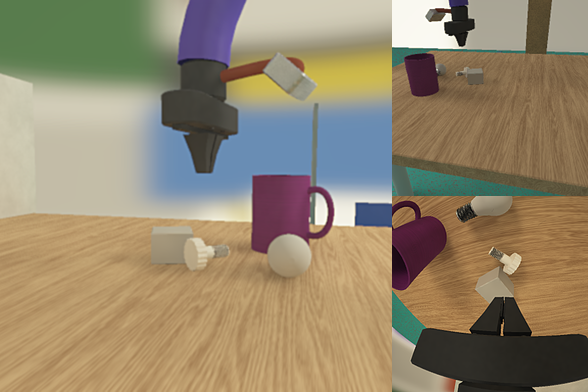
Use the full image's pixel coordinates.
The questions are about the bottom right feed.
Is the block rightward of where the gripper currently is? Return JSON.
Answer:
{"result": false}
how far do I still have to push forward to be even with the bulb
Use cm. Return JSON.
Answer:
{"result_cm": 7.5}
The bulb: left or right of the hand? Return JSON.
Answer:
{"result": "left"}
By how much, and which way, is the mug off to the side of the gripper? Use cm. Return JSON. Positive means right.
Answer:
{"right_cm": -11.5}
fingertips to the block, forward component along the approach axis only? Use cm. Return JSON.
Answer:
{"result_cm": 7.4}
